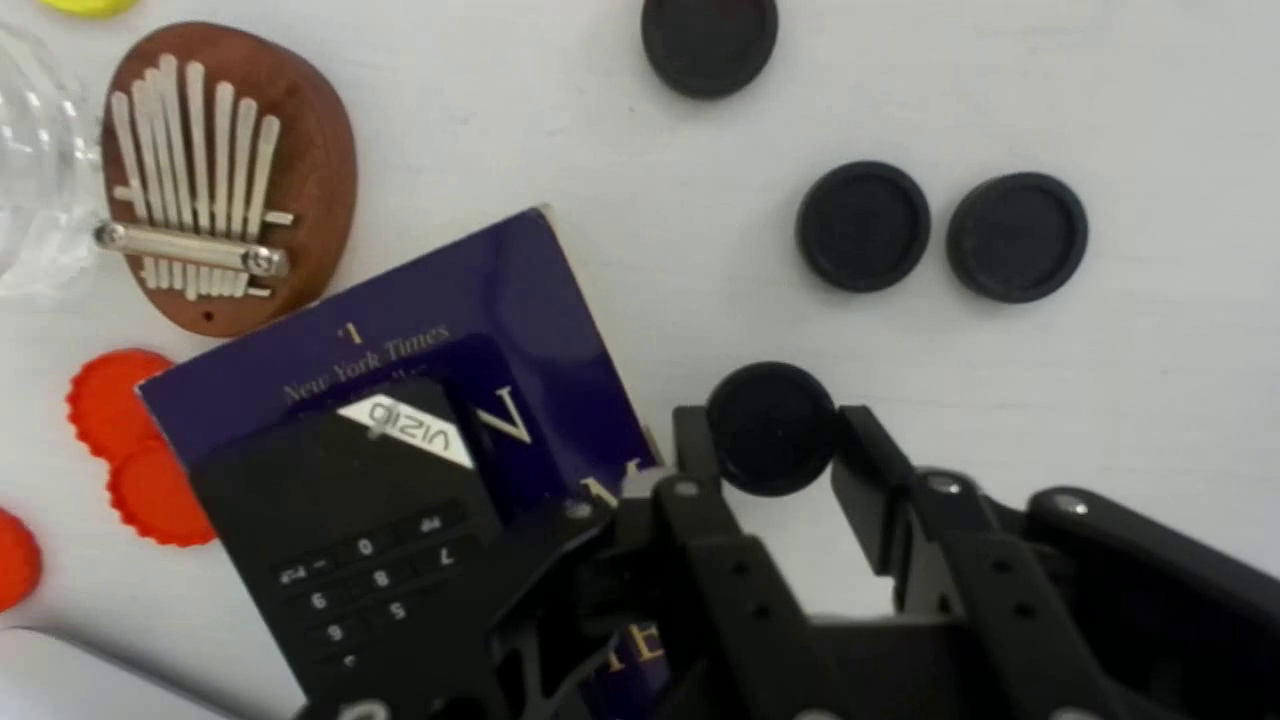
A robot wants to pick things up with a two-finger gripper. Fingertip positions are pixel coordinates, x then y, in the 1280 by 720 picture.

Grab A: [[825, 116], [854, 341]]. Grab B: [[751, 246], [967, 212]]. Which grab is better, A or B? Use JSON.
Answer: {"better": "A", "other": "blocked"}

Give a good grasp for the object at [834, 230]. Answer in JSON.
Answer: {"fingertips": [[837, 334], [881, 117]]}

